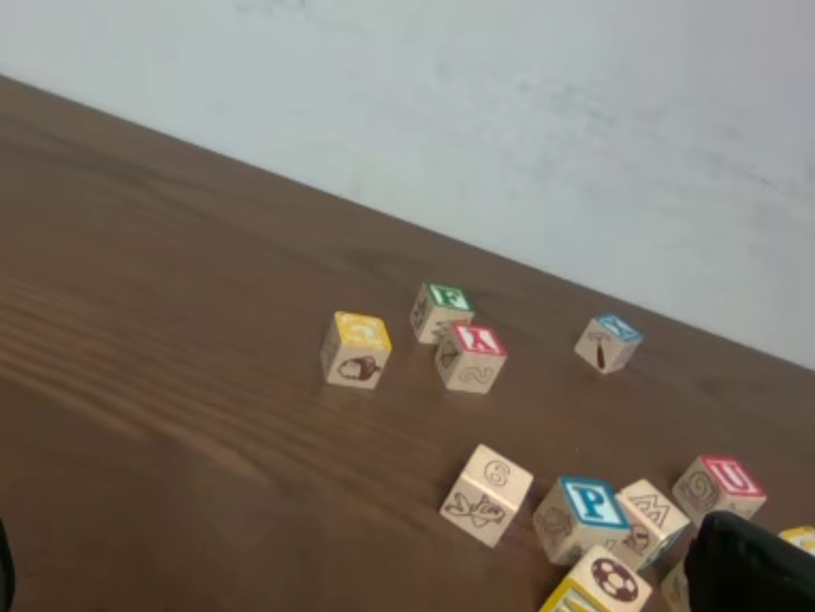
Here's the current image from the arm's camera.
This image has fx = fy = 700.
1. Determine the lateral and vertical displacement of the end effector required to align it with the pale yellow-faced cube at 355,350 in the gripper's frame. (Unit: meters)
0.006 meters to the right, then 0.118 meters down.
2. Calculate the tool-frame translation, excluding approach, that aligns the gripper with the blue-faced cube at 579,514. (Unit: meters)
0.110 meters to the right, then 0.156 meters down.
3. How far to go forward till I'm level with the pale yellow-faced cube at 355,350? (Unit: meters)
0.265 meters.
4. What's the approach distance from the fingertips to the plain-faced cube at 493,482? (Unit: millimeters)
183 millimeters.
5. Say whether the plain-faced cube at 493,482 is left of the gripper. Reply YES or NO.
NO.
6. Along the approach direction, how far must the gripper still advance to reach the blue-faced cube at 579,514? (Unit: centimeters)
17.7 centimeters.
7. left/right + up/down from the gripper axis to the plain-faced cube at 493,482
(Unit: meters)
0.070 meters to the right, then 0.142 meters down.
